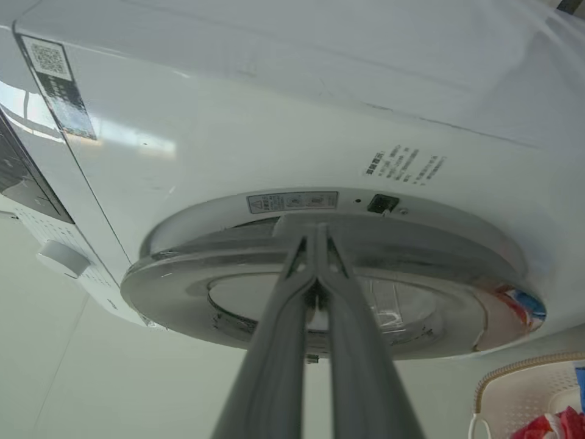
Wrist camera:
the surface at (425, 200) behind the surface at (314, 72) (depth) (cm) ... 5
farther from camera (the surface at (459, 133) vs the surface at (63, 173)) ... surface at (63, 173)
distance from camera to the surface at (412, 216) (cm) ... 24
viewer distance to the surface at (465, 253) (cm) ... 21
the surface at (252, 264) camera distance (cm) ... 22
